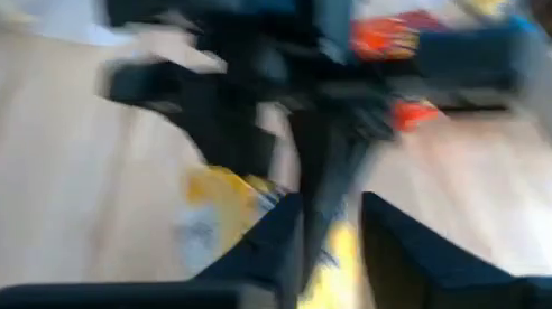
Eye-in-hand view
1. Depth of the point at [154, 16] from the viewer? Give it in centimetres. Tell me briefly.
In this image, the depth of the point at [154, 16] is roughly 10.6 cm.
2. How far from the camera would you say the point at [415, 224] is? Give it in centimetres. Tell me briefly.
The distance from the camera to the point at [415, 224] is 8.1 cm.
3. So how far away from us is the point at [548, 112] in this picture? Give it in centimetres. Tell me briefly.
The distance between the lens and the point at [548, 112] is 32.0 cm.
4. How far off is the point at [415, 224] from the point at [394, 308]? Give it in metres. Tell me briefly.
A string stretched from the point at [394, 308] to the point at [415, 224] would measure 0.019 m.
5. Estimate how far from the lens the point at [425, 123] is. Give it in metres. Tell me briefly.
Measured from the camera, the point at [425, 123] is 0.325 m away.
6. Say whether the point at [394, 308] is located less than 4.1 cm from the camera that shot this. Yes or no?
no
